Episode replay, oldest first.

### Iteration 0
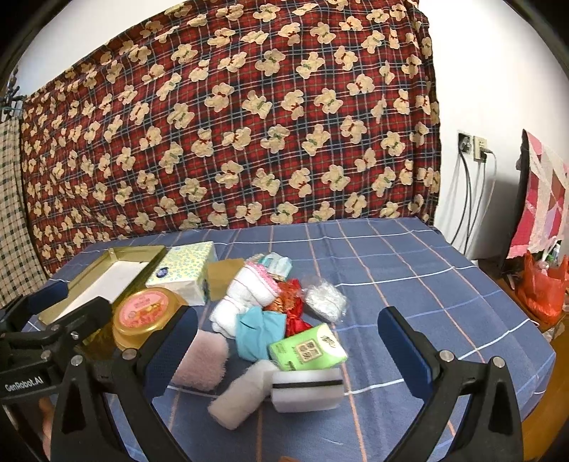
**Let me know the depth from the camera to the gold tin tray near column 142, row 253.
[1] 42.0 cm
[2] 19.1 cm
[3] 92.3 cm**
1

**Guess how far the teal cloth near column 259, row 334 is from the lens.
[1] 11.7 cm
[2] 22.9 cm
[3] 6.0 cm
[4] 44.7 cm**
2

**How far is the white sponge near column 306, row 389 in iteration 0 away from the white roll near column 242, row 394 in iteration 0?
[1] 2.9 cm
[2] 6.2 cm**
2


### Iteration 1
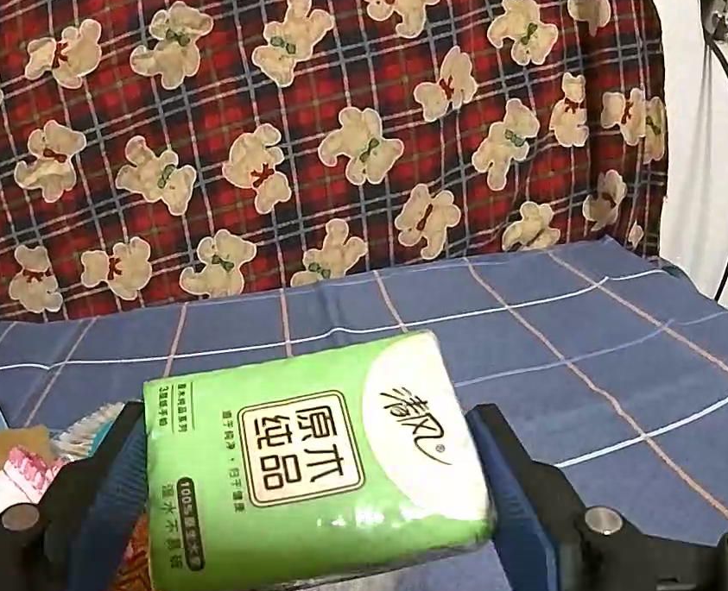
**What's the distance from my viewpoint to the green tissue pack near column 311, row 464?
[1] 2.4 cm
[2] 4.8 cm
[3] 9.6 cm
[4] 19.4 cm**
3

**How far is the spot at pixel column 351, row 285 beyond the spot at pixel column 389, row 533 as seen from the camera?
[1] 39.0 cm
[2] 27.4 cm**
1


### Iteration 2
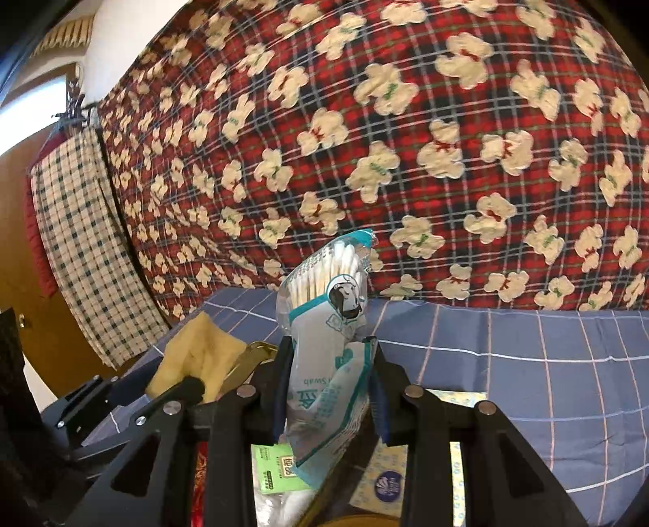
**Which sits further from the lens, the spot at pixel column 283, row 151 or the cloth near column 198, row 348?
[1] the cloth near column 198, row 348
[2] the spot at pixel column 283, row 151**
2

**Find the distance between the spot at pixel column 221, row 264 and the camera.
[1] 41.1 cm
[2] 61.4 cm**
2

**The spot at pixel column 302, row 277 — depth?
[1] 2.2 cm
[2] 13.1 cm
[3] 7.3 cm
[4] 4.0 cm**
2


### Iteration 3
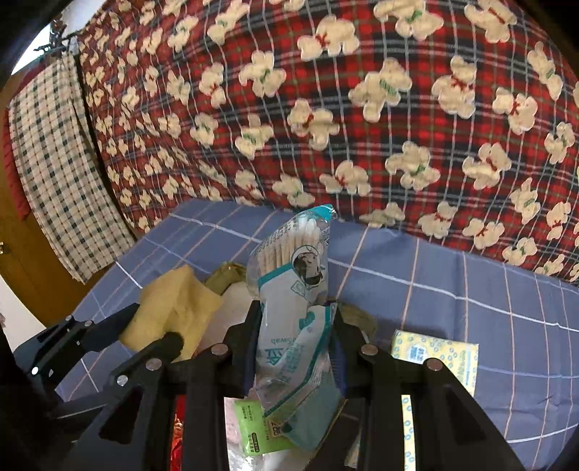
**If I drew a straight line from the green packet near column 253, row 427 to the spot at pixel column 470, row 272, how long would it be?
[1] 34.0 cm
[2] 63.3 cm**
1

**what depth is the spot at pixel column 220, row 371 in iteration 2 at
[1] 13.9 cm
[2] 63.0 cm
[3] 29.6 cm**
1

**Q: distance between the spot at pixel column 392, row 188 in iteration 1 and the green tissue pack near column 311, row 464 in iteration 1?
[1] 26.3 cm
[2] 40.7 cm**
2

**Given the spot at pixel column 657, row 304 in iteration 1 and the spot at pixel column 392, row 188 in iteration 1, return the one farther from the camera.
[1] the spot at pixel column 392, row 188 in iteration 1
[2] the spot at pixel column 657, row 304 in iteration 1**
1

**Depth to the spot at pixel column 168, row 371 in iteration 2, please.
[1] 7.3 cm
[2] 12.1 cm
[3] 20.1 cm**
2

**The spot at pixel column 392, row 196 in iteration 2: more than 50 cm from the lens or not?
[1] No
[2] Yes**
1

